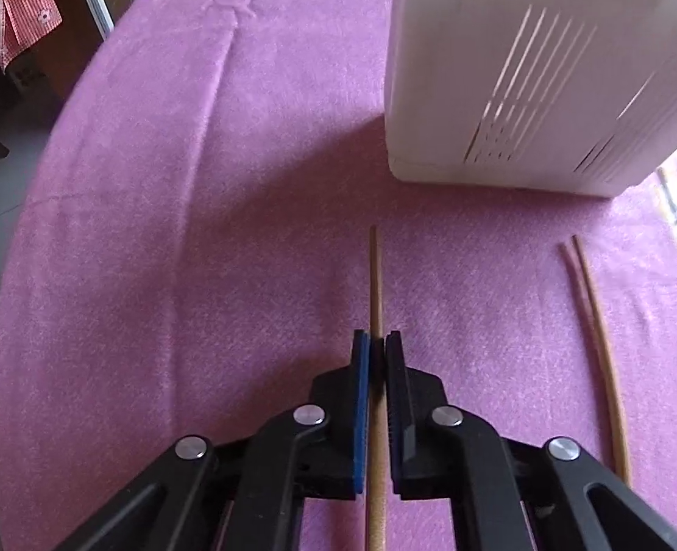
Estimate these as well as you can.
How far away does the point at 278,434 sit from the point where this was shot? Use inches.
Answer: 3 in
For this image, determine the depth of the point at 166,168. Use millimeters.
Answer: 168 mm
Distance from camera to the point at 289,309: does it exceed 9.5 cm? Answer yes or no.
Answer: yes
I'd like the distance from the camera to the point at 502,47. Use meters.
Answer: 0.08 m
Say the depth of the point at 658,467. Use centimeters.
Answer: 11 cm
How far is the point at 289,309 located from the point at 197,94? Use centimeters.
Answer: 14 cm
